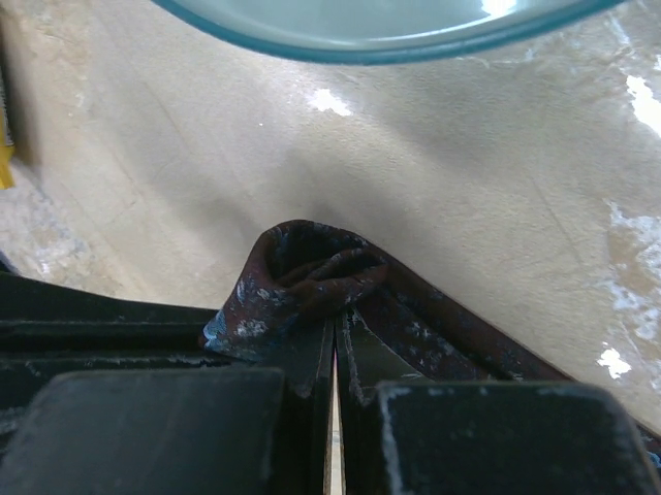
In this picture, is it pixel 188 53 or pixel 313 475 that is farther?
pixel 188 53

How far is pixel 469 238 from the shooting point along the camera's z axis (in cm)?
13.5

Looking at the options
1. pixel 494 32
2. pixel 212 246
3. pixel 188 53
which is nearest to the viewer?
pixel 494 32

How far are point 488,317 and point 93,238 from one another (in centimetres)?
21.6

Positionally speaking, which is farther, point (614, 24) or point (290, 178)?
point (290, 178)

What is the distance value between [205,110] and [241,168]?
0.093 feet

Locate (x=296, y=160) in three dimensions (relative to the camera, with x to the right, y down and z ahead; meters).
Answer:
(-0.016, -0.036, 0.156)

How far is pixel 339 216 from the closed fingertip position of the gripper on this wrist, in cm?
3.3

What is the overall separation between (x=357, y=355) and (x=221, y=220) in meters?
0.115

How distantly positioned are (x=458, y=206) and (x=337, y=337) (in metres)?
0.062

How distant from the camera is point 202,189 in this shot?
0.597 feet

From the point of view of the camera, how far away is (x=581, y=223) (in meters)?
0.119

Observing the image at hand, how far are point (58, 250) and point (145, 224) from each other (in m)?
0.090

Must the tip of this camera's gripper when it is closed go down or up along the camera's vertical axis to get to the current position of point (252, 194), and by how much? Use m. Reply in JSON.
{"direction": "up", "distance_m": 0.043}

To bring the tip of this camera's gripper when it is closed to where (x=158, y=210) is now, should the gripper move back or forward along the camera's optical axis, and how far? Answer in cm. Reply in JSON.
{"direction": "forward", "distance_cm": 5.0}

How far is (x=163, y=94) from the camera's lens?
0.577 feet

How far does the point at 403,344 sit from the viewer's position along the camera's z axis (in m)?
0.146

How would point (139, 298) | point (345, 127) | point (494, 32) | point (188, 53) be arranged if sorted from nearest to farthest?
point (494, 32), point (345, 127), point (188, 53), point (139, 298)

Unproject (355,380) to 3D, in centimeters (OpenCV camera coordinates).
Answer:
(0.3, 2.3, 7.4)

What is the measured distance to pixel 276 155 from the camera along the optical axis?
0.159 meters

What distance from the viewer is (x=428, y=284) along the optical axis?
0.146m

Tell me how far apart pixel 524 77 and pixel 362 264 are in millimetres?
76

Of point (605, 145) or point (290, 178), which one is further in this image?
point (290, 178)

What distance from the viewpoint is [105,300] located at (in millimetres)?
96

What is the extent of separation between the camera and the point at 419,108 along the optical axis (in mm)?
130

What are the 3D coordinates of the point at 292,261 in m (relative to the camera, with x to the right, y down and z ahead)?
(-0.014, 0.002, 0.126)

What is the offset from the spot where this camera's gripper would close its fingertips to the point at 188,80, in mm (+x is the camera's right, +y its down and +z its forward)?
(-61, -90, 18)
